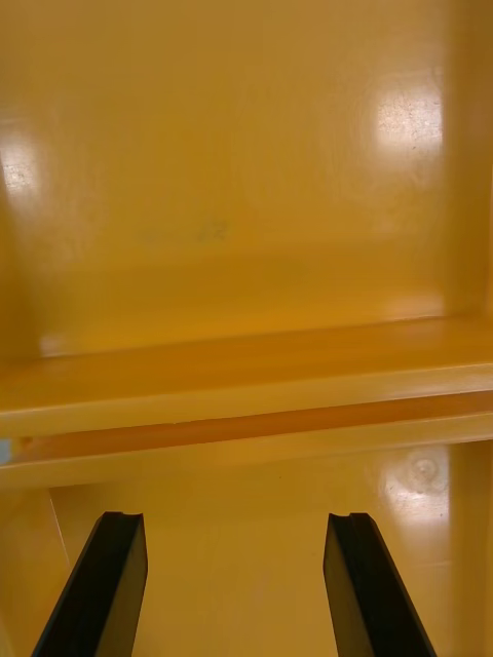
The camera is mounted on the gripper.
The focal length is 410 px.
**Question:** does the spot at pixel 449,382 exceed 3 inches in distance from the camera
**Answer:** yes

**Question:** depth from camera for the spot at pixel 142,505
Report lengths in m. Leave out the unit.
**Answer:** 0.276

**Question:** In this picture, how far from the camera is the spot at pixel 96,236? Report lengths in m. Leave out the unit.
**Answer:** 0.231

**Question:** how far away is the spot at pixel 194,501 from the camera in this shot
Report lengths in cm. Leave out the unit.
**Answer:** 27.6

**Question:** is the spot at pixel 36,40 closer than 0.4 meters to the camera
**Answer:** yes

